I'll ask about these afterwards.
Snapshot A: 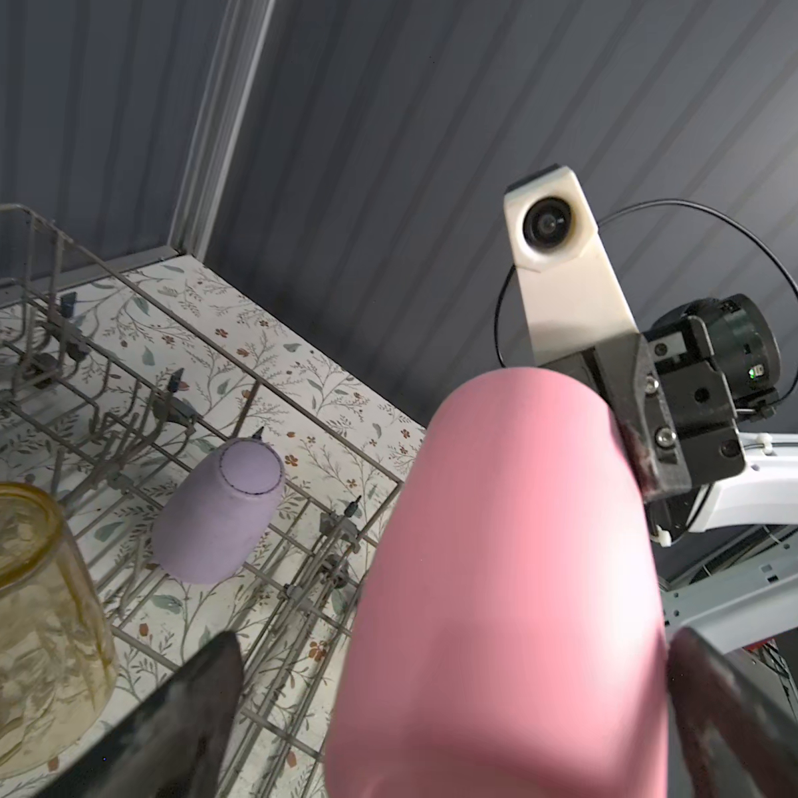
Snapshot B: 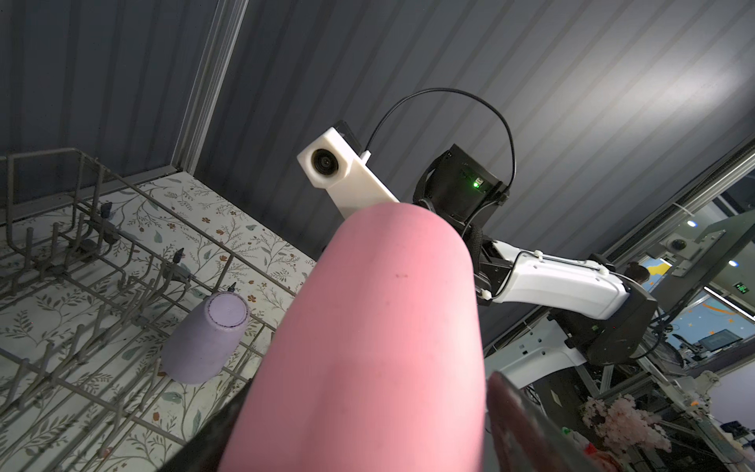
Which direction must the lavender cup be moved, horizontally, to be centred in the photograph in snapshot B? right
